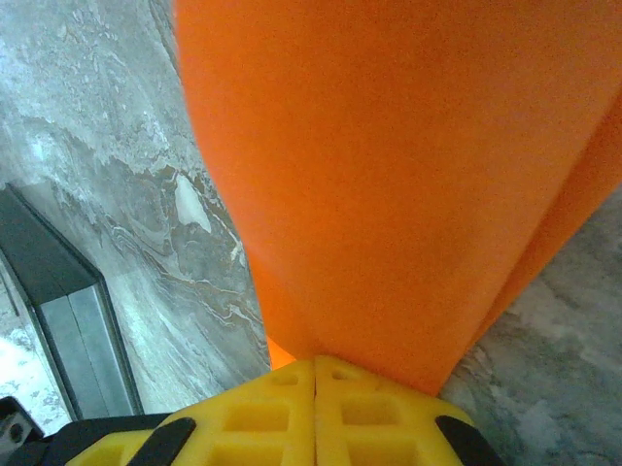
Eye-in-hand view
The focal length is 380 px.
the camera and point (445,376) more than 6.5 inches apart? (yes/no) no
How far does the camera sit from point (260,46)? The depth is 2.7 inches.
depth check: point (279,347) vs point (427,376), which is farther Point (279,347) is further away.
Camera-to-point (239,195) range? About 3.6 inches.
